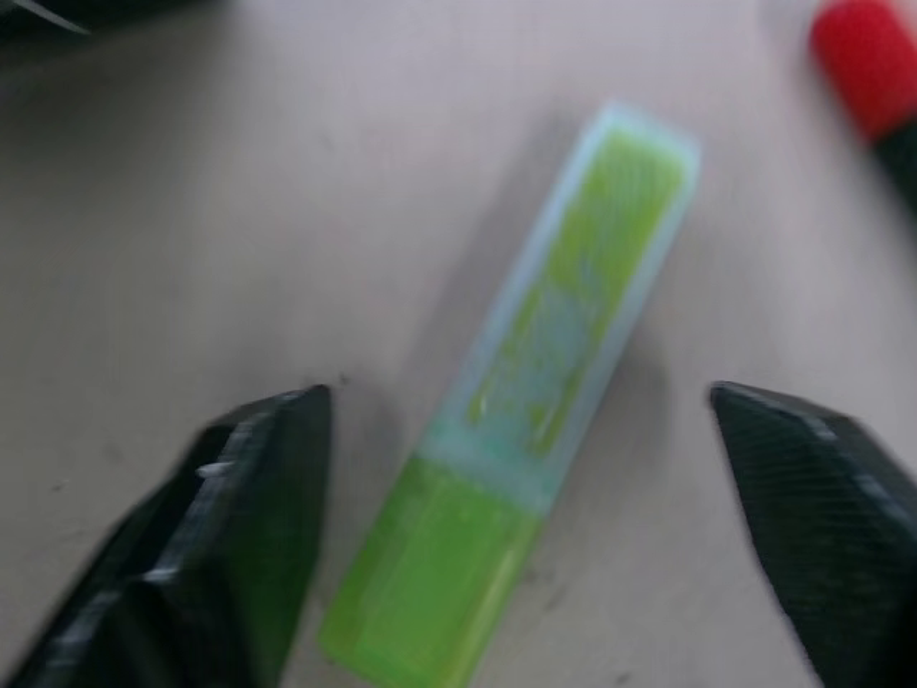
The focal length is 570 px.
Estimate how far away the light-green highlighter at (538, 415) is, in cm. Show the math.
True size ≈ 2.3 cm
Endpoints: (459, 374), (582, 438)
Size in the image = √((582 - 459)² + (438 - 374)²) = 139 px
Distance from the camera = focal length · true size / size in the image = 570 · 2.3 / 139 = 9.4 cm
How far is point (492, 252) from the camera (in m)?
0.12
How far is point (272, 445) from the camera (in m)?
0.07
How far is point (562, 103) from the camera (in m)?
0.12
